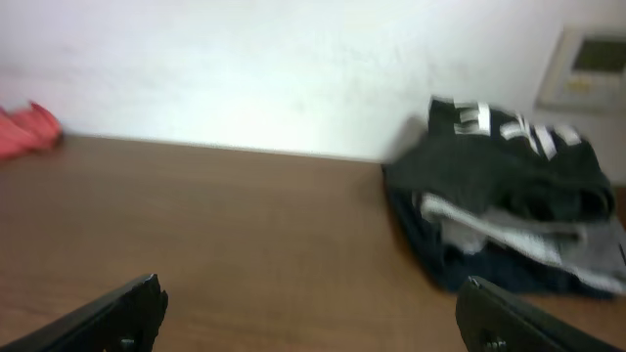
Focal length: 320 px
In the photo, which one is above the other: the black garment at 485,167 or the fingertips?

The black garment at 485,167

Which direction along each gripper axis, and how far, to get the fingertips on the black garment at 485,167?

Right: 20.4 cm; down: 7.4 cm; forward: 27.0 cm

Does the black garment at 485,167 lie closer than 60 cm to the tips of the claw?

Yes

